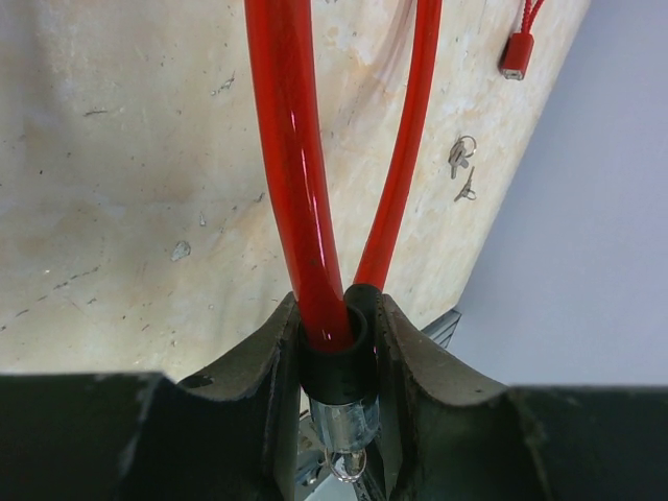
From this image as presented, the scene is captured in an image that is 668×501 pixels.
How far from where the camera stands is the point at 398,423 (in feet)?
0.252

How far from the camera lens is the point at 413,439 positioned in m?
0.063

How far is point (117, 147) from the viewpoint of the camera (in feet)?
0.406

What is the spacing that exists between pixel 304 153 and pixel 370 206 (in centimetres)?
18.2

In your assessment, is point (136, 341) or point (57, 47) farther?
point (136, 341)

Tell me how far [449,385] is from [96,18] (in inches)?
4.82

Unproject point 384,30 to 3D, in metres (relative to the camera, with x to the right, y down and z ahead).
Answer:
(0.023, -0.113, 0.207)

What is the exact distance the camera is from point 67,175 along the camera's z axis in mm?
115

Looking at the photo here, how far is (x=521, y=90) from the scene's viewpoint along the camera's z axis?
46.1 cm

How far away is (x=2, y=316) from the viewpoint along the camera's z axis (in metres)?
0.117

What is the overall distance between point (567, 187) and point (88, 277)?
67.7 centimetres

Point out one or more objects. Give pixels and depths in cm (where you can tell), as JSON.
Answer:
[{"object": "lock", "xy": [340, 407], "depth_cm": 12.3}, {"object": "red cable", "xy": [297, 157]}]

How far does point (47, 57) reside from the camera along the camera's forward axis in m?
0.100

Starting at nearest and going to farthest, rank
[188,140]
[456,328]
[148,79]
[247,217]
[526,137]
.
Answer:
[148,79]
[188,140]
[247,217]
[526,137]
[456,328]

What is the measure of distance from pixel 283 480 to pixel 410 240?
309 mm

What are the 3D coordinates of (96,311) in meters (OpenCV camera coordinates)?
(-0.085, 0.021, 0.142)

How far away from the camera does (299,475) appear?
0.383 metres

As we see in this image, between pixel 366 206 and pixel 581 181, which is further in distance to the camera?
pixel 581 181
